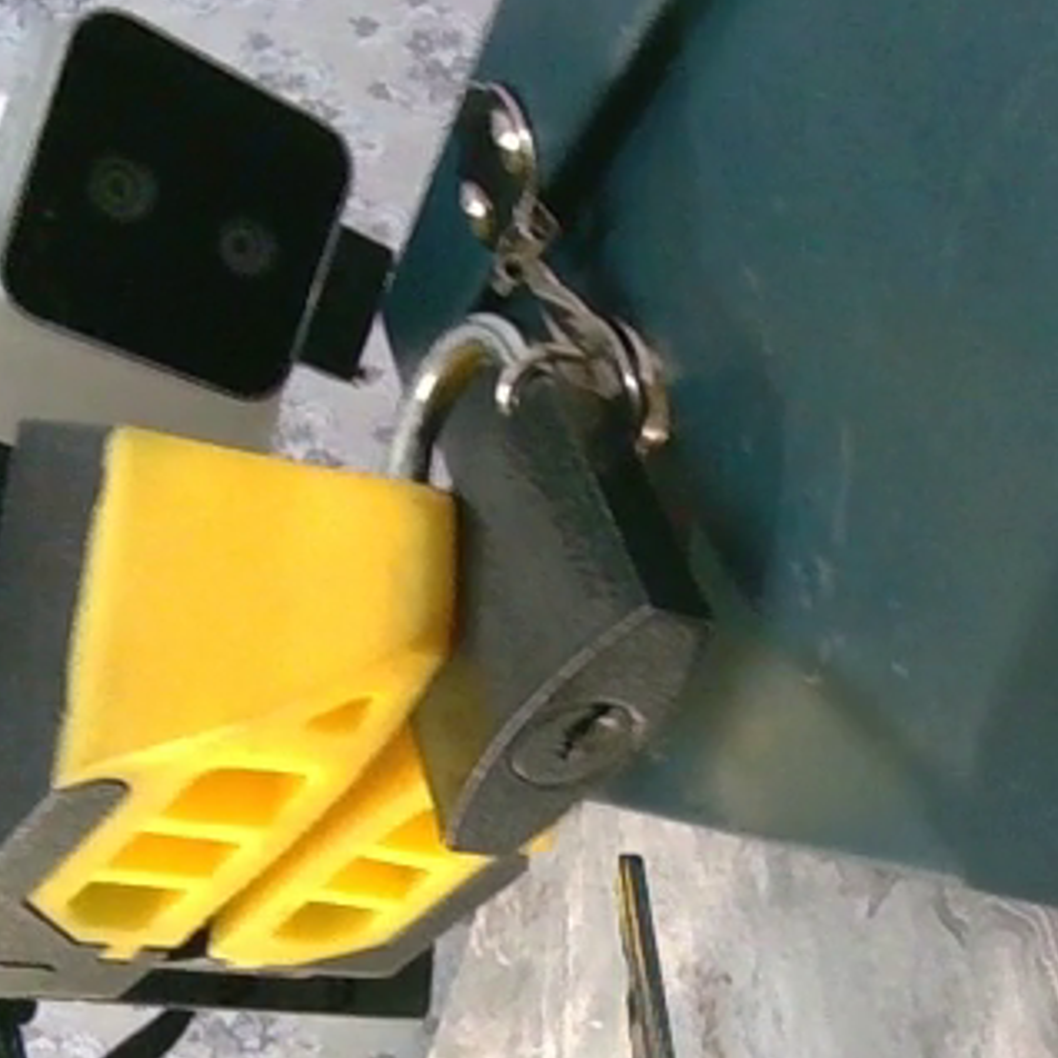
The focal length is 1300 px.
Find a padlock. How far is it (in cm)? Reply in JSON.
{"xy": [580, 633], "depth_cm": 10.2}
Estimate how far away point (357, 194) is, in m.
0.693
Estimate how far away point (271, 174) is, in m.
0.185
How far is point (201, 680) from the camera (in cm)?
11.0
